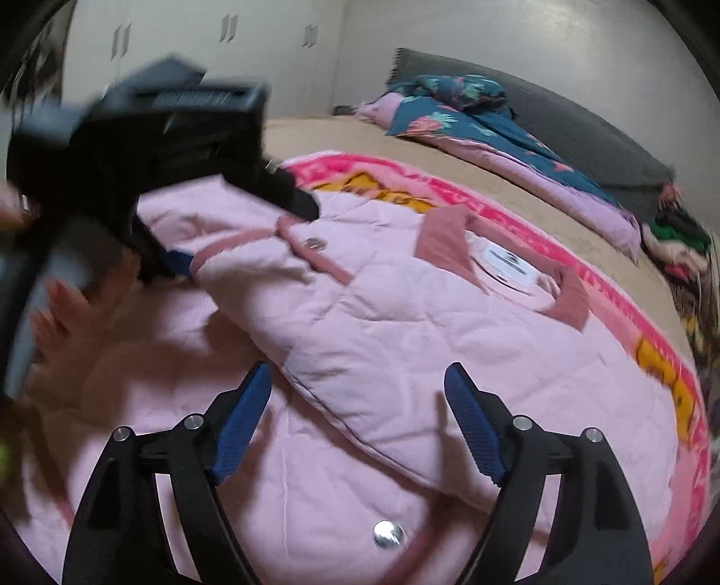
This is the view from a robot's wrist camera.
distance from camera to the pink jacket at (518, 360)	152mm.
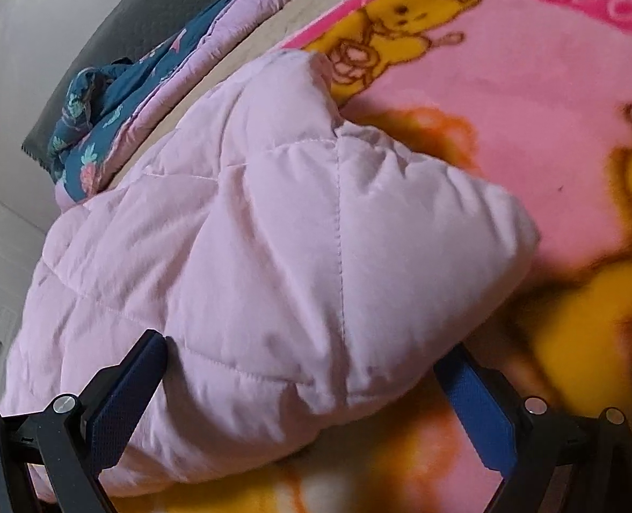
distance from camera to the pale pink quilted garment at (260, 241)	102mm.
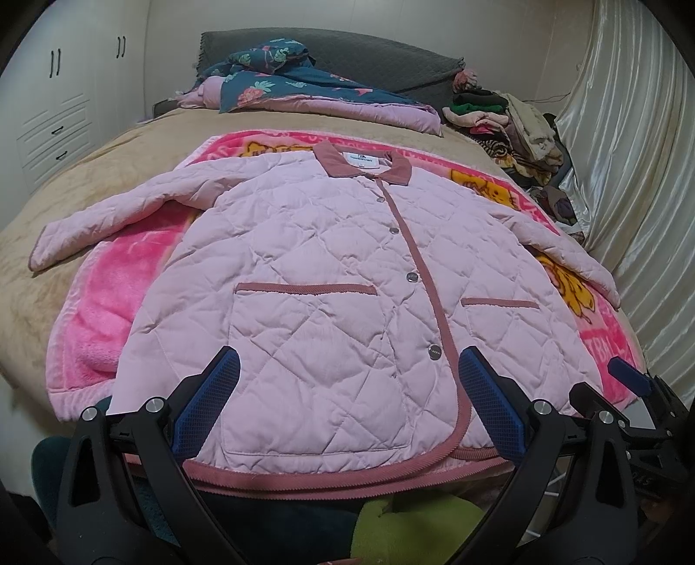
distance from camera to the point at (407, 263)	332mm.
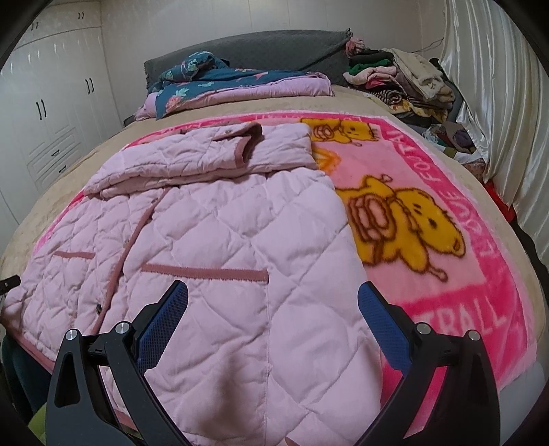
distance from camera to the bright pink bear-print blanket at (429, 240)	220mm.
